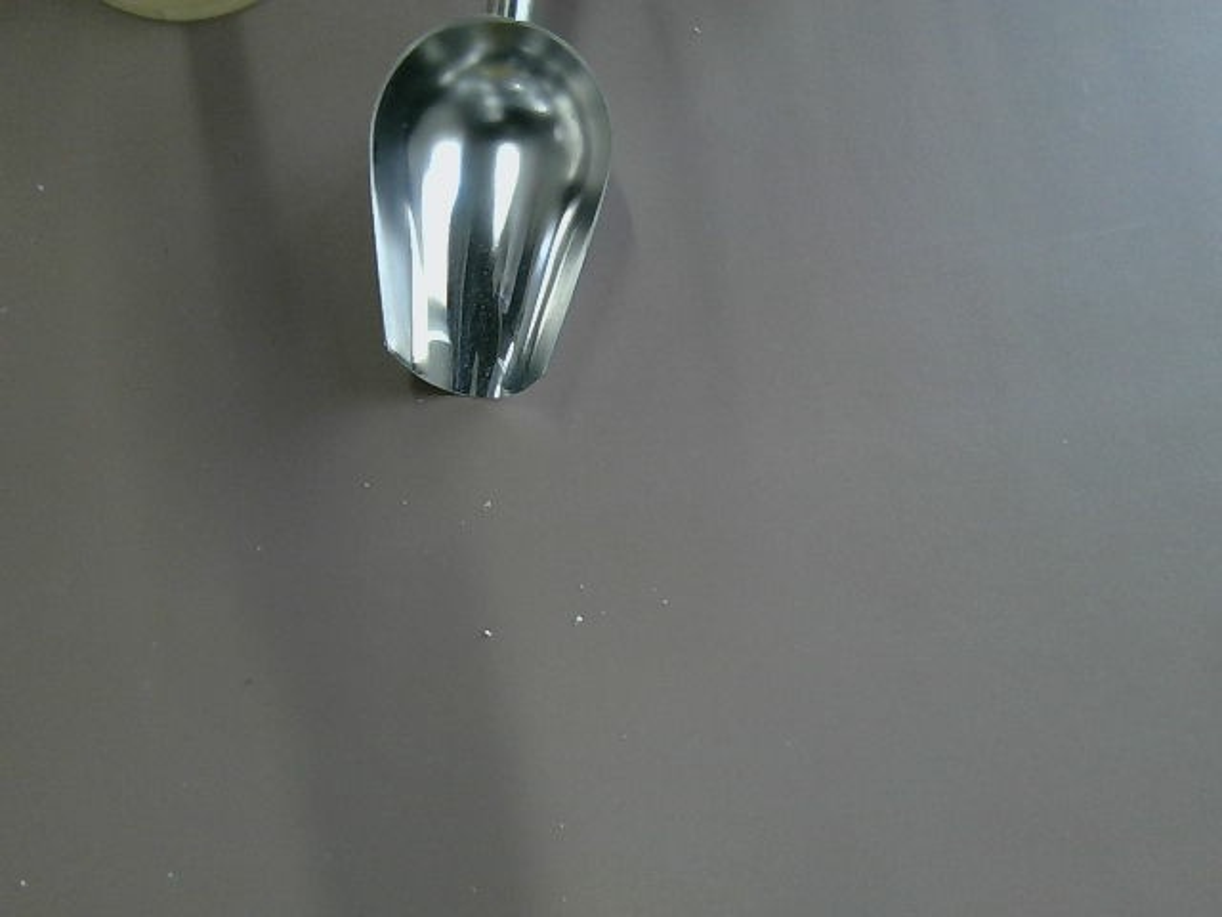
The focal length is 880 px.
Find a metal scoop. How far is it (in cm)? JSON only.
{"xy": [489, 138], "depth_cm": 36.6}
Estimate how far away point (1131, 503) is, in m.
0.377
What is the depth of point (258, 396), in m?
0.389
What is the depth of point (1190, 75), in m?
0.385
